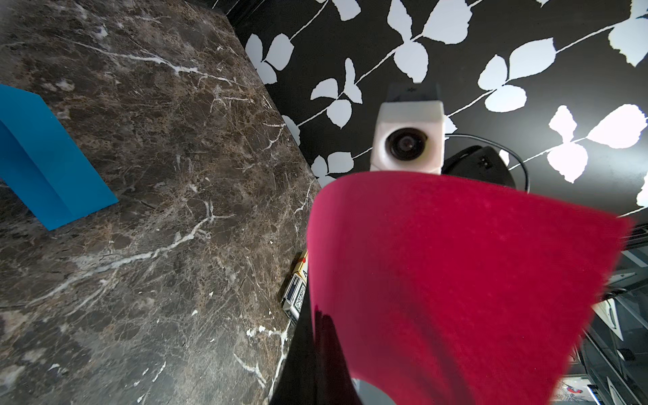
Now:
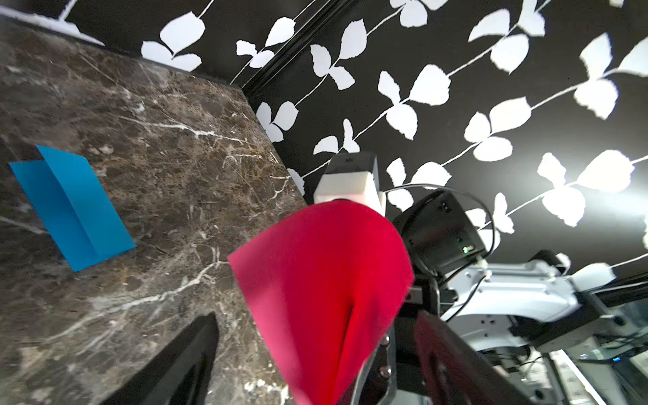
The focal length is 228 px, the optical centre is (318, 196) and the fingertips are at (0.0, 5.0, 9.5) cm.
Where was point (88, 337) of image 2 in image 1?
[78, 298]
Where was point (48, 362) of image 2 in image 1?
[35, 325]
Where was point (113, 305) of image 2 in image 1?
[100, 264]
